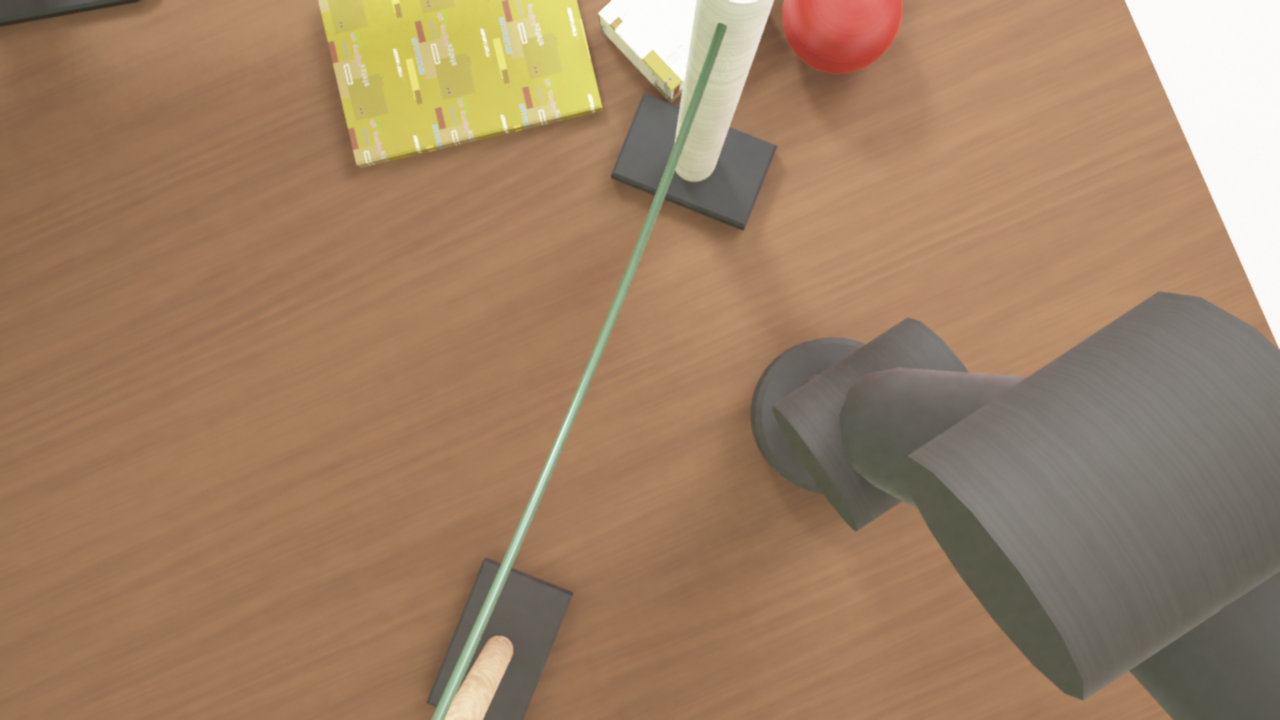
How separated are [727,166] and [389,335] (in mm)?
256

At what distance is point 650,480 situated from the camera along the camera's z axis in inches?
26.42

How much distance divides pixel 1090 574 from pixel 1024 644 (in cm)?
5.6

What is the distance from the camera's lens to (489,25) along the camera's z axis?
0.67 meters

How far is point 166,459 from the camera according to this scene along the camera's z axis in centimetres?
67.1

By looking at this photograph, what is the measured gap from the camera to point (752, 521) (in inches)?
26.40

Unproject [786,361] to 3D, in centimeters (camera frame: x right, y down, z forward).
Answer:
(9.5, 0.1, 63.8)

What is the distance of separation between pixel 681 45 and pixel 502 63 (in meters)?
0.12

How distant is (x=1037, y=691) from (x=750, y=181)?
0.40 m

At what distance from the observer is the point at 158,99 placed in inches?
26.64

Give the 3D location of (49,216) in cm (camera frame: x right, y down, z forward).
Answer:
(-40.4, -9.8, 67.5)

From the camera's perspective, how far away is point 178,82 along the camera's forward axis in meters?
0.68

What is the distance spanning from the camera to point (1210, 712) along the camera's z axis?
0.28 meters

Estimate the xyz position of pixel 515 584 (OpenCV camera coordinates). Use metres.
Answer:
(-0.083, 0.149, 0.654)

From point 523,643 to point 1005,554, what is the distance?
468mm

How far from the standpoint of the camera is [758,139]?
26.07 inches

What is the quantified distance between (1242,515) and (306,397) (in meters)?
0.57

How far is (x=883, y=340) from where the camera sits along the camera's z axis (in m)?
0.51
